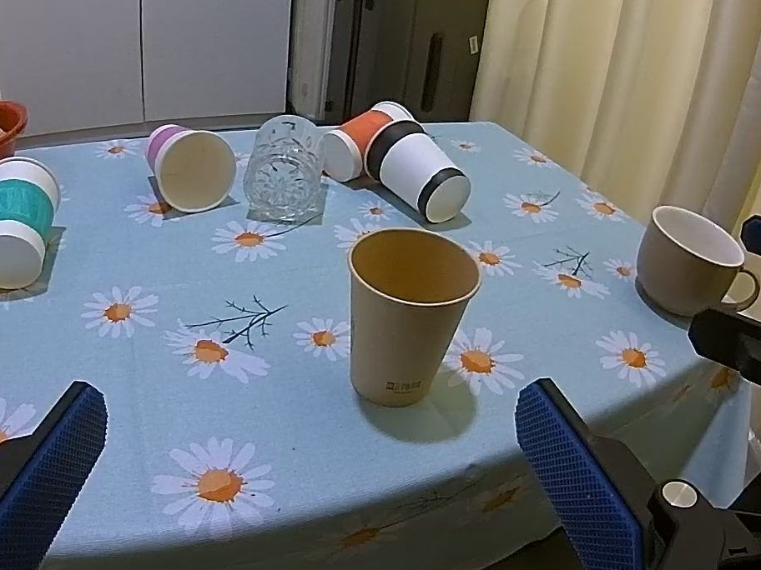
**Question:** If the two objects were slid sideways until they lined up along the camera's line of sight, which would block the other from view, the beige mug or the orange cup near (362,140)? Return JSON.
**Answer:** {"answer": "the beige mug"}

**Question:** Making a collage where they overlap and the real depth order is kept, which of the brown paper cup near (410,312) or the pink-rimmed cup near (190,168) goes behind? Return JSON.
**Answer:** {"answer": "the pink-rimmed cup"}

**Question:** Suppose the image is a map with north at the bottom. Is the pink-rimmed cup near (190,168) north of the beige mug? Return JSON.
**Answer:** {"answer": "no"}

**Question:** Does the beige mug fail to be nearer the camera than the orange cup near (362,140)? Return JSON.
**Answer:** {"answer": "no"}

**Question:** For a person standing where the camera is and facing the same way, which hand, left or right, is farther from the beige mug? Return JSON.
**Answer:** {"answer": "left"}

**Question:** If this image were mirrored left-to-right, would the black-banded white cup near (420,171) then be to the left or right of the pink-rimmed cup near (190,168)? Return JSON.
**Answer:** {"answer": "left"}

